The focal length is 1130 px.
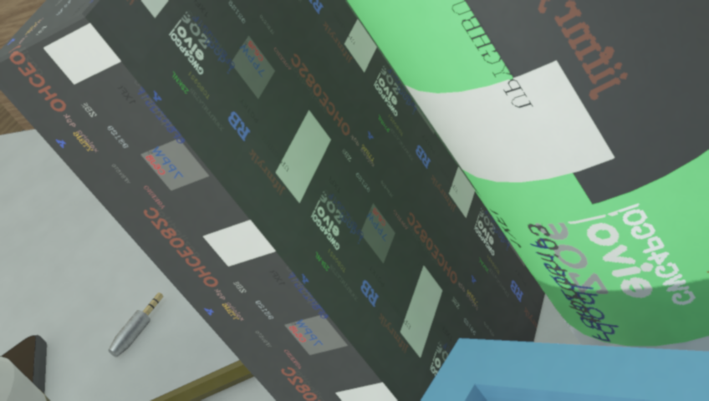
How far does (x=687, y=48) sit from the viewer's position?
230mm

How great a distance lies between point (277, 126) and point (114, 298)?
32.7 centimetres

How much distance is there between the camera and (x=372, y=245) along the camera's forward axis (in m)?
0.304

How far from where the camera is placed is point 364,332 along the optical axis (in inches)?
11.43

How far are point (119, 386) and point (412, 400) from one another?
24.2 cm

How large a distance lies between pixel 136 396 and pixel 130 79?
27.2 centimetres

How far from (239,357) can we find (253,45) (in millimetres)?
83

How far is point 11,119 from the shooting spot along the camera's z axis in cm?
407.6

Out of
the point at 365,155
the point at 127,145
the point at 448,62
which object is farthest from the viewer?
the point at 365,155

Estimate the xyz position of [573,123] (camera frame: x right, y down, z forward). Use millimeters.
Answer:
(46, -16, 237)

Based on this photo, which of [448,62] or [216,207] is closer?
[448,62]

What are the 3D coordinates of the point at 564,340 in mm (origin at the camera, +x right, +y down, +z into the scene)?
(66, 44, 357)

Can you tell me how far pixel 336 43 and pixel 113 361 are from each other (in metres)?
0.267

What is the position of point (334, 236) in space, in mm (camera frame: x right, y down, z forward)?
(-5, 9, 291)

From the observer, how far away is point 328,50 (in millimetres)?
313

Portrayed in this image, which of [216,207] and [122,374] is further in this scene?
[122,374]

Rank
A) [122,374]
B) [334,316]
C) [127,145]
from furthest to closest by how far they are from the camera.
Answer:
1. [122,374]
2. [334,316]
3. [127,145]

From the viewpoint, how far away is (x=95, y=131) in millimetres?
261

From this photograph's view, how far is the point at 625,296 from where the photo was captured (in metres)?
0.265

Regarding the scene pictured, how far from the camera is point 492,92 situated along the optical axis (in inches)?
9.36

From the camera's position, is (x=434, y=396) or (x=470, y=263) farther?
(x=470, y=263)

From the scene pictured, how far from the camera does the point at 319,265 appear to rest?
28.3 centimetres

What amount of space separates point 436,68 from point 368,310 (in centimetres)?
7.9
